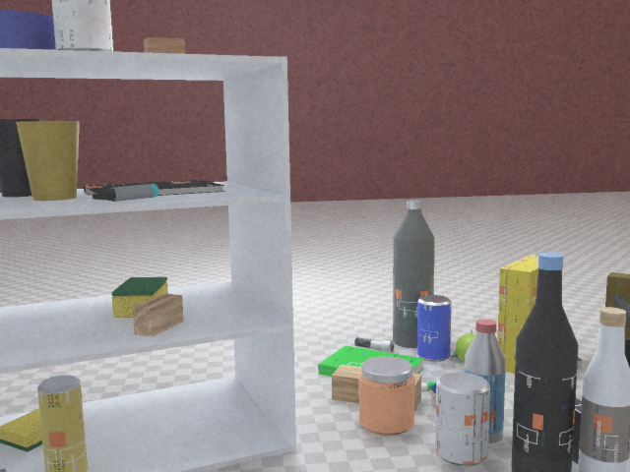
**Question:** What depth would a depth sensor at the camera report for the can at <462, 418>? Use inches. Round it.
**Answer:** 34 in

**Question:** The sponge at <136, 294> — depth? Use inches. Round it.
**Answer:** 37 in

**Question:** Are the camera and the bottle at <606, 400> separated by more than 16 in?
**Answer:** yep

